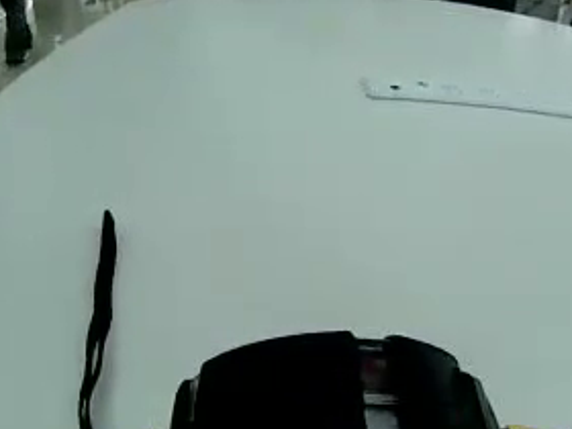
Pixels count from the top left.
the spot at (156,84) range from camera: 0.415 m
larger camera distance the spot at (256,276) or the spot at (415,174): the spot at (415,174)
extra depth of the spot at (489,103) over the spot at (399,168): 0.101 m
the spot at (350,327) depth: 0.189 m
sensor-to-spot at (403,321) distance: 0.190 m
